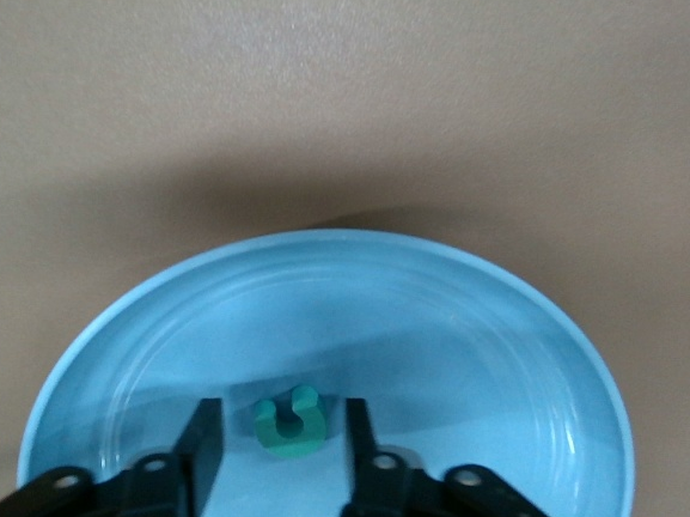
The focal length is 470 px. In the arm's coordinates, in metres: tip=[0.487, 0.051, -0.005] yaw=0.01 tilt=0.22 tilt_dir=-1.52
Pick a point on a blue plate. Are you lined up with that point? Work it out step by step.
Blue plate: pixel (463, 339)
Where the gripper would land: (281, 423)
Gap right in the picture ~ 0.062 m
Gap up in the picture ~ 0.031 m
Picture right, in the arm's axes = (cos(yaw), sin(yaw)) = (cos(0.01), sin(0.01)) = (1.000, 0.010)
Picture up, in the arm's axes = (-sin(yaw), cos(yaw)) = (-0.010, 1.000)
Move = gap right * picture right + gap up * picture up = 0.062 * (1.000, 0.010) + 0.031 * (-0.010, 1.000) = (0.062, 0.032) m
Target = tip + move = (0.487, 0.051) + (0.062, 0.032) = (0.549, 0.083) m
Distance to move = sqrt(0.062**2 + 0.032**2) = 0.070 m
Lined up (within 0.02 m)? 0.070 >= 0.02, so no
